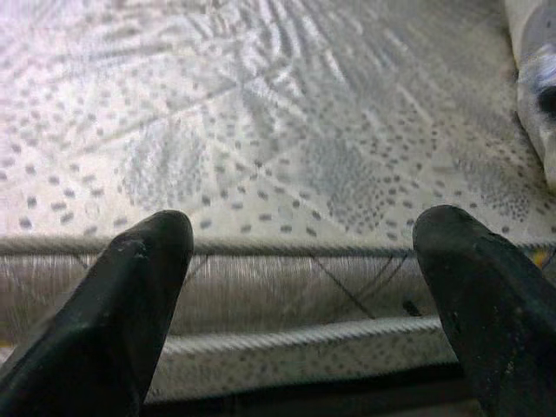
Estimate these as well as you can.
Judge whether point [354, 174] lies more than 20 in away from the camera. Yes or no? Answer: no
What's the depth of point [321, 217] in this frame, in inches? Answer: About 10.2 in.
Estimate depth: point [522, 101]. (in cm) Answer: Somewhere near 45.4 cm.
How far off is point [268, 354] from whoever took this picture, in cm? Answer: It's roughly 27.6 cm from the lens.
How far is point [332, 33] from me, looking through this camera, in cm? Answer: 53.1 cm.
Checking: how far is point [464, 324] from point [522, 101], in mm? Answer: The distance is about 497 mm.
